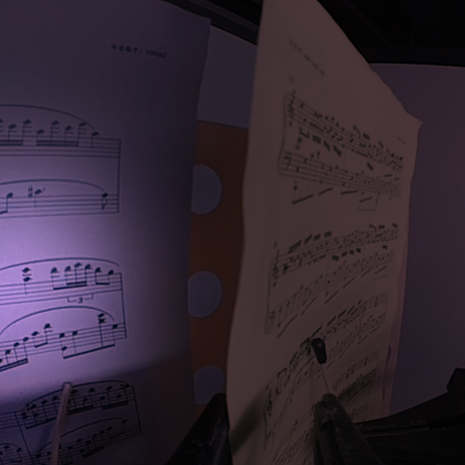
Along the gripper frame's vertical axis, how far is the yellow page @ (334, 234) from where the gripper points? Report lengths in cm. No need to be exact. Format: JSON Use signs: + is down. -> {"down_cm": -4}
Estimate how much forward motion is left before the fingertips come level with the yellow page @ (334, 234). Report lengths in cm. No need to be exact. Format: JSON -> {"result_cm": 4}
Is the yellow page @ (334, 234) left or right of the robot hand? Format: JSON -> {"result": "right"}
